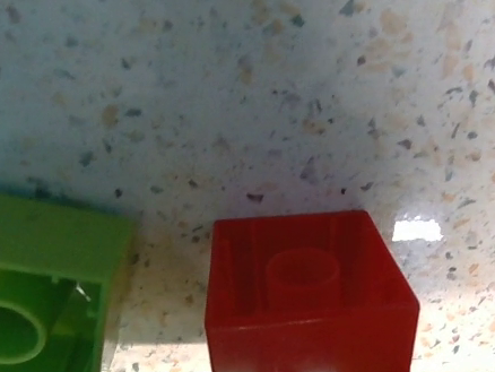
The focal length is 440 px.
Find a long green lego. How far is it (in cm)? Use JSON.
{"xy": [33, 271], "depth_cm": 6.7}
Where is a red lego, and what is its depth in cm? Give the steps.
Position in the image: (312, 311)
Edges: (211, 351), (414, 336)
Size in pixels = √((414 − 211)² + (351 − 336)²) = 204 px
Real size ≈ 3.2 cm
Distance from the camera = focal length × real size ÷ size in pixels = 440 × 3.2 ÷ 204 = 6.9 cm
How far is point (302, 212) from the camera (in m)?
0.090
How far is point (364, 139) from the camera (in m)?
0.084
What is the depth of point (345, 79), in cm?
7.8
